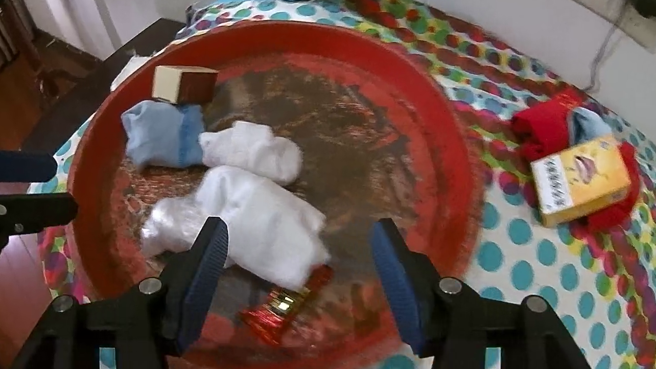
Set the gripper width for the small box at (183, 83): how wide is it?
about 1.3 inches
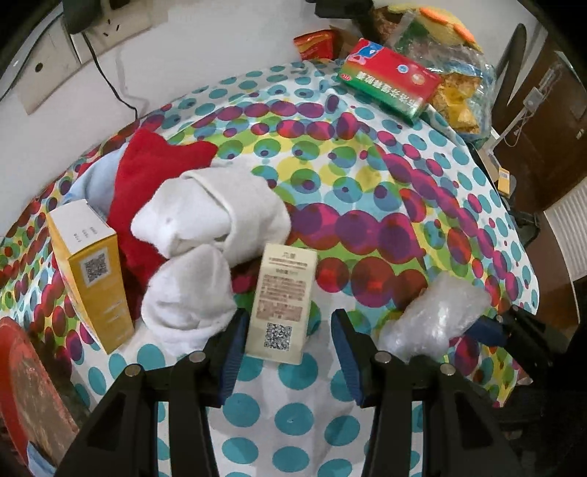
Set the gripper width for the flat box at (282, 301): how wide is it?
about 1.2 inches
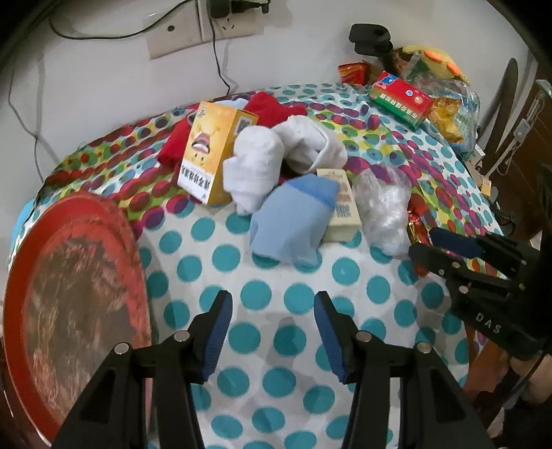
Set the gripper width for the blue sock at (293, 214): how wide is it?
about 2.1 inches
